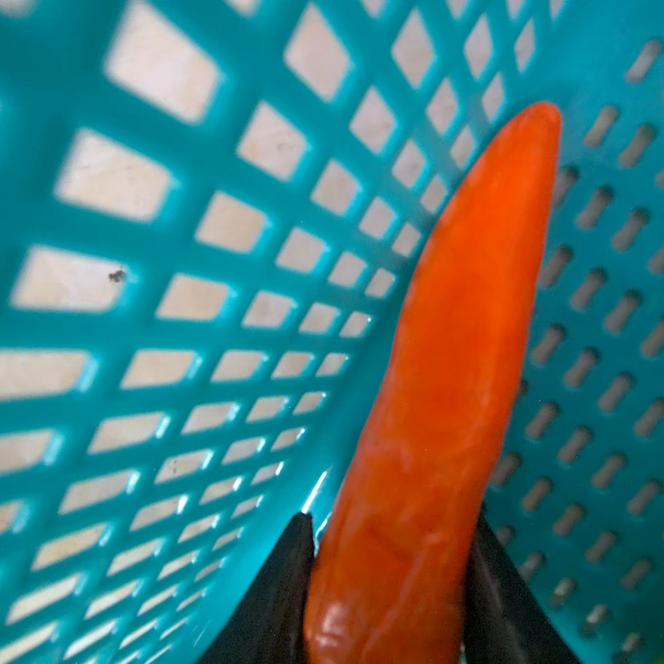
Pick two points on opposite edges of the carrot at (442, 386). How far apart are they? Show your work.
Actual size ≈ 2.5 cm
Endpoints: (386, 374), (512, 402)
Apparent size = √((512 − 386)² + (402 − 374)²) = 129 px
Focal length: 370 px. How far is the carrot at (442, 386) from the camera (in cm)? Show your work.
Distance from the camera = focal length × actual size / apparent size = 370 × 2.5 / 129 = 7.2 cm
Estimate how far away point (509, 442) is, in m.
0.094
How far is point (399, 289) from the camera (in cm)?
8.9
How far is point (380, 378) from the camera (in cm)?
9.9
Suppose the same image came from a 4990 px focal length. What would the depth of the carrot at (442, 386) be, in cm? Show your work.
Distance from the camera = focal length × actual size / apparent size = 4990 × 2.5 / 129 = 96.7 cm
